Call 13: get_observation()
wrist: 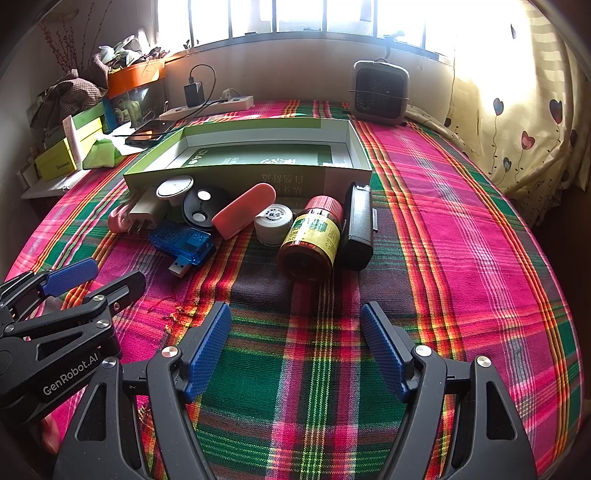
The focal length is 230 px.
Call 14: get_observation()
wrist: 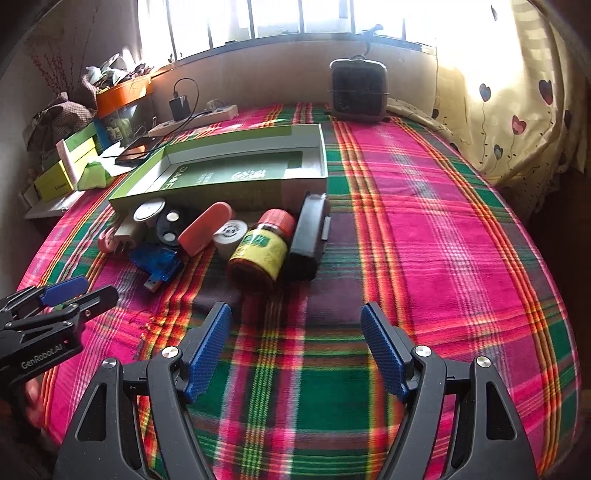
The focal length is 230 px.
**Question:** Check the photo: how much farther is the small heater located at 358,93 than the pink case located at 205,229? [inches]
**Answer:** 7.4

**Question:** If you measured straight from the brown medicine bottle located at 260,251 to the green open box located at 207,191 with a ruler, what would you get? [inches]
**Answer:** 3.7

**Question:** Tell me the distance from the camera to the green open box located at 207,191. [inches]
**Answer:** 7.2

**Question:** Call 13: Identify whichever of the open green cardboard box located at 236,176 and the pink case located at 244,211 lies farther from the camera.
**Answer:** open green cardboard box

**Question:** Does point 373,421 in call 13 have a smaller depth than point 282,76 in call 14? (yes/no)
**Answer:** Yes

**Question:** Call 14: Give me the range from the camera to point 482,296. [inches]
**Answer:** 4.8

